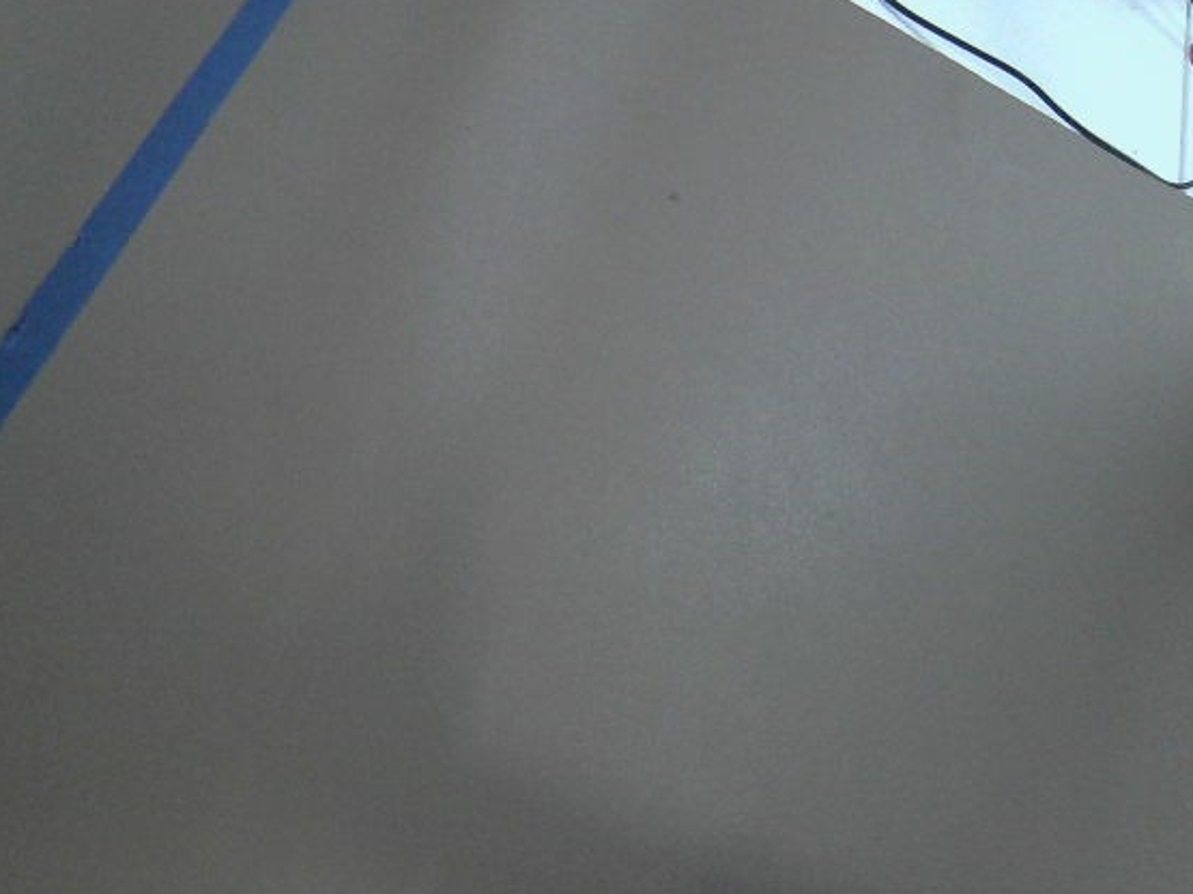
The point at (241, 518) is zero centimetres above the table.
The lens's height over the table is twenty-one centimetres.
